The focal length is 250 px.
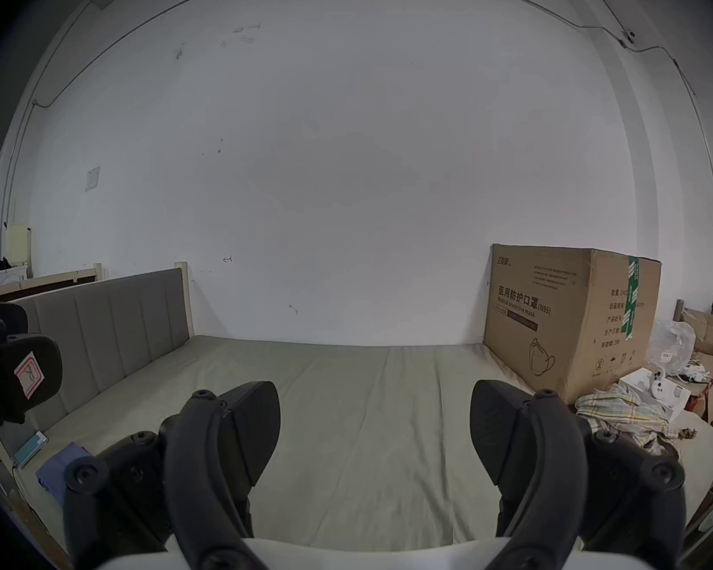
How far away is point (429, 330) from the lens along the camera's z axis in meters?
1.112

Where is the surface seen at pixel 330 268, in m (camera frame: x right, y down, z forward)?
(-0.115, -0.074, 1.075)

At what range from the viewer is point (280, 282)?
3.575 ft

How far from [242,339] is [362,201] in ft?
2.861

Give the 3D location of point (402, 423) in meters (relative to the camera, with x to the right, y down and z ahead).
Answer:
(0.116, 0.365, 0.578)

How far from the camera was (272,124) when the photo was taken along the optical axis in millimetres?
970

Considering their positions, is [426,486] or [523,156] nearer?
[426,486]

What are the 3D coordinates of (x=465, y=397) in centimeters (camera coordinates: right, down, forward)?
(33.5, 35.5, 67.0)

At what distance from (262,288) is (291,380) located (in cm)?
48.0

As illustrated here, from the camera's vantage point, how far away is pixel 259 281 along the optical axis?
3.583 ft

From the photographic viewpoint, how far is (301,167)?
39.58 inches

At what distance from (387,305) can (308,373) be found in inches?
18.20

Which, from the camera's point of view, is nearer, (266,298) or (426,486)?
(426,486)

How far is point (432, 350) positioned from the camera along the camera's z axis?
1.050 meters

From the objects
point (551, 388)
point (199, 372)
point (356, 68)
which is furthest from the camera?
point (356, 68)

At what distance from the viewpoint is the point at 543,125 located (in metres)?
0.888

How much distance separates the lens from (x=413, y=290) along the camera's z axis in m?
1.084

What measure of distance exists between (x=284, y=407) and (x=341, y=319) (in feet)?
1.749

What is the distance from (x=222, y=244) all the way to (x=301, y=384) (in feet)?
2.477

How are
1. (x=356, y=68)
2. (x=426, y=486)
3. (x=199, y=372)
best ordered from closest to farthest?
(x=426, y=486)
(x=199, y=372)
(x=356, y=68)

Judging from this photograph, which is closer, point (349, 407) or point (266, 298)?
point (349, 407)

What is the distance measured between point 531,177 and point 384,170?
753 mm

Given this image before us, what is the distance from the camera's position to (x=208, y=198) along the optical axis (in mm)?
1033
